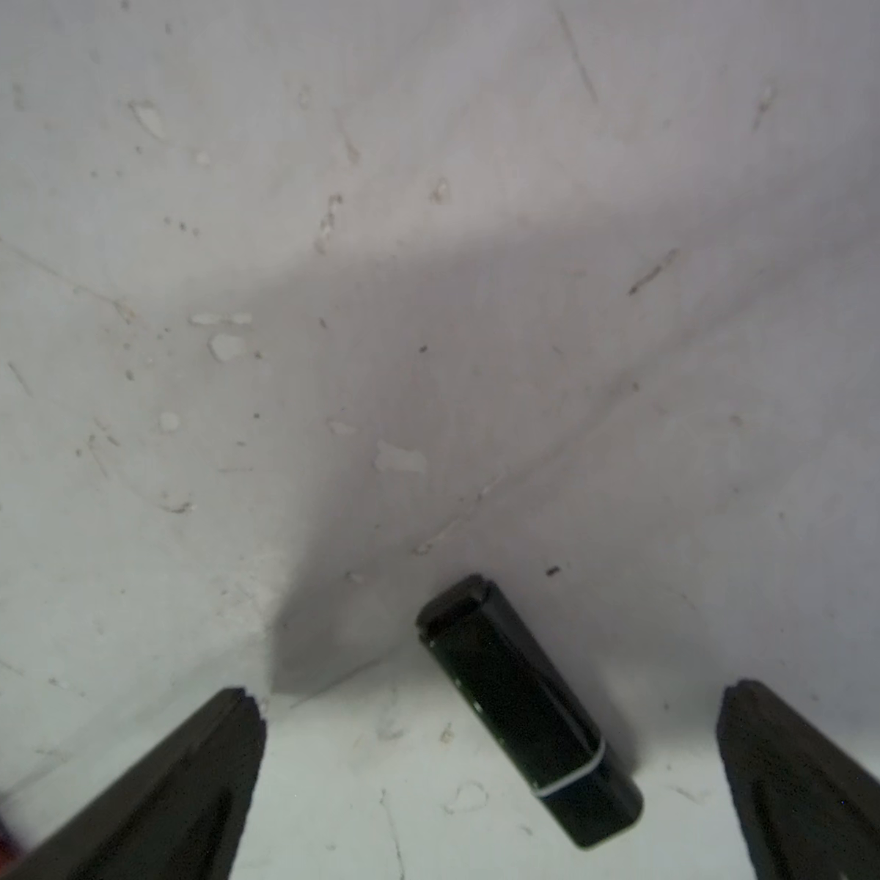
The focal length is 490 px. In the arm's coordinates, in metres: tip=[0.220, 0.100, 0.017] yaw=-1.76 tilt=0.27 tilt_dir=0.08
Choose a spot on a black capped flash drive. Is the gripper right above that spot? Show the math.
Black capped flash drive: at (529, 708)
Spot straight below the gripper: (488, 713)
Offset right in the picture ≈ 0.007 m
Offset up in the picture ≈ 0.003 m
Picture right, in the arm's axes = (cos(yaw), sin(yaw)) = (cos(-1.76), sin(-1.76)) = (-0.188, -0.982)
Picture up, in the arm's axes = (-sin(yaw), cos(yaw)) = (0.982, -0.188)
Move = offset right × picture right + offset up × picture up = 0.007 × (-0.188, -0.982) + 0.003 × (0.982, -0.188) = (0.002, -0.007) m
Target = tip + move = (0.220, 0.100) + (0.002, -0.007) = (0.222, 0.093) m
Length of the move = √(0.002² + (-0.007)²) = 0.007 m
Lined up (within 0.02 m)? 0.007 < 0.02, so yes
